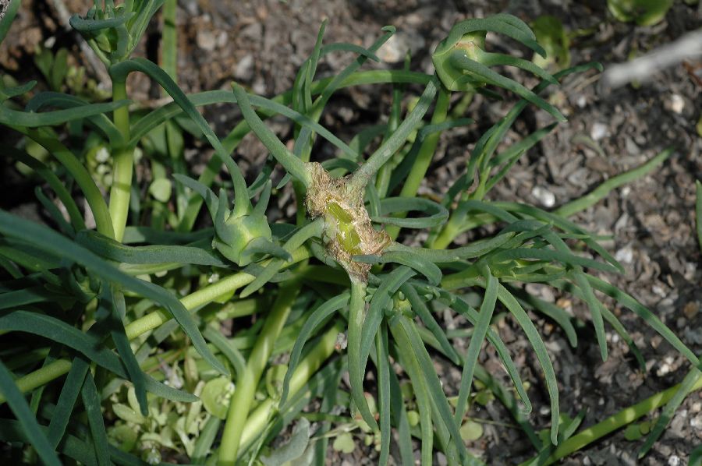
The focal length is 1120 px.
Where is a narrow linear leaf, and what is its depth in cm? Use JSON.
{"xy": [476, 342], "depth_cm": 38.6}
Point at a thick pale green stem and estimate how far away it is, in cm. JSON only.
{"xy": [121, 164], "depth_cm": 46.2}
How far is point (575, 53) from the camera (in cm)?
59.6
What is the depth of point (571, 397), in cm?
50.1
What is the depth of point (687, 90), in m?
0.578
